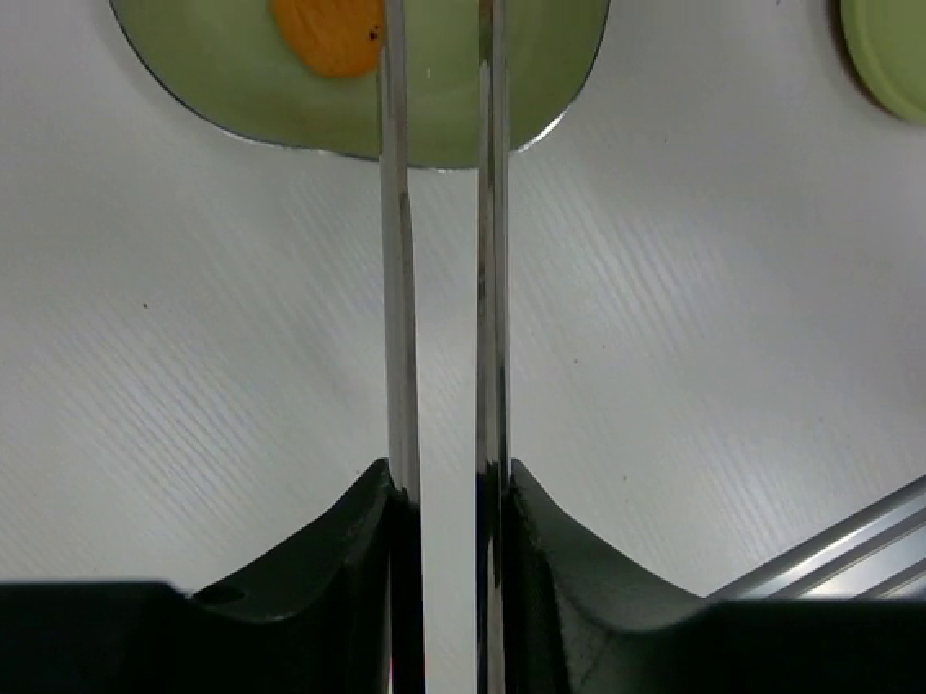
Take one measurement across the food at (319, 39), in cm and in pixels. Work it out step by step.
Physical span ≈ 3.1 cm
Opposite edges: (284, 39), (381, 39)
Span in pixels = 381 - 284 = 97 px
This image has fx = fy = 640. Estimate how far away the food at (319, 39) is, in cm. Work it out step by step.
Depth = focal length × physical span / span in pixels = 640 × 3.1 / 97 = 20.5 cm
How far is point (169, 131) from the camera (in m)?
0.215
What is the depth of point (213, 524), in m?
0.266
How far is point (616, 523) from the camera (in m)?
0.291
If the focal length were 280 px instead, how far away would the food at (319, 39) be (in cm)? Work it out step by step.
Depth = focal length × physical span / span in pixels = 280 × 3.1 / 97 = 8.9 cm
